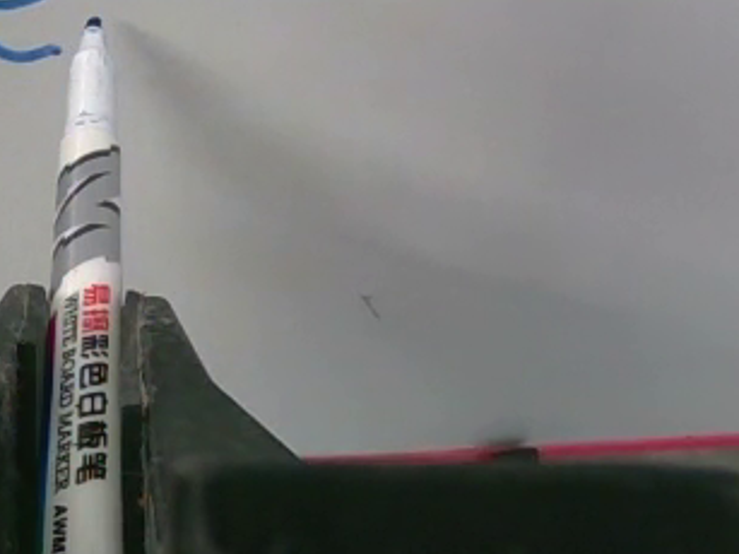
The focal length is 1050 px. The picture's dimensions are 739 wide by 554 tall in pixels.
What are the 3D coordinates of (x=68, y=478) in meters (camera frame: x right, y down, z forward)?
(-0.032, 0.021, 0.108)

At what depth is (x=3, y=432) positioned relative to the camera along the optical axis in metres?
0.093

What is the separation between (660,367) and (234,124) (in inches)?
5.98

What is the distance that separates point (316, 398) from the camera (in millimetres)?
290

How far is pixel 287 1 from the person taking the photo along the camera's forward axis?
0.201 metres

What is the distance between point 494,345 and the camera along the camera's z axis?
0.291 m

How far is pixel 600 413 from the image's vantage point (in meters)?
0.323

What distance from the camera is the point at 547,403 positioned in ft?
1.032

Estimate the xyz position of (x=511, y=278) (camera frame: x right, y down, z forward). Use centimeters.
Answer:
(3.3, 0.0, 27.3)

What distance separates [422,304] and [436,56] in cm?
7.5

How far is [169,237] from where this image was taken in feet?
0.774

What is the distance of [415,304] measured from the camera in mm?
272

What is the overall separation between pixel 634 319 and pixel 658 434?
5.6cm

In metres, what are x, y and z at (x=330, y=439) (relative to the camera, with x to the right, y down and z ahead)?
(-0.012, 0.046, 0.305)

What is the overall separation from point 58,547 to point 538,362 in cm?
21.3

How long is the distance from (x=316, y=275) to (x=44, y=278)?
65 millimetres

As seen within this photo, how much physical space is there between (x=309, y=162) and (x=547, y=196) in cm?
5.9

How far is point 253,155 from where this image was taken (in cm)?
22.5
